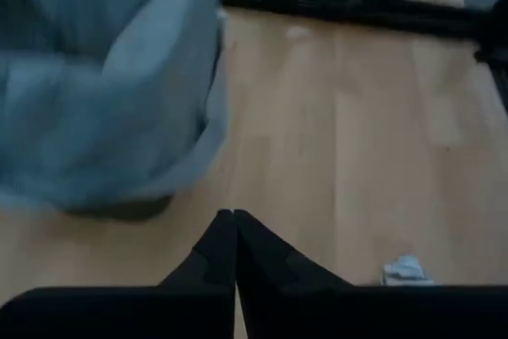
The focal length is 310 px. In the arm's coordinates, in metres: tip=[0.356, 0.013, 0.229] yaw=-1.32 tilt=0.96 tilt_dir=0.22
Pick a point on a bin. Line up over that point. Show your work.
Bin: pixel (75, 103)
Where the gripper would land: (211, 326)
Offset right in the picture ≈ -0.076 m
Offset up in the picture ≈ 0.068 m
Picture right, in the arm's axes = (cos(yaw), sin(yaw)) = (cos(-1.32), sin(-1.32)) = (0.248, -0.969)
Picture up, in the arm's axes = (-sin(yaw), cos(yaw)) = (0.969, 0.248)
Move = offset right × picture right + offset up × picture up = -0.076 × (0.248, -0.969) + 0.068 × (0.969, 0.248) = (0.047, 0.091) m
Goal = tip + move = (0.356, 0.013) + (0.047, 0.091) = (0.403, 0.104) m
Length of the move = √(0.047² + 0.091²) = 0.102 m
Lined up before the move (within 0.02 m)? 0.102 ≥ 0.02, so no
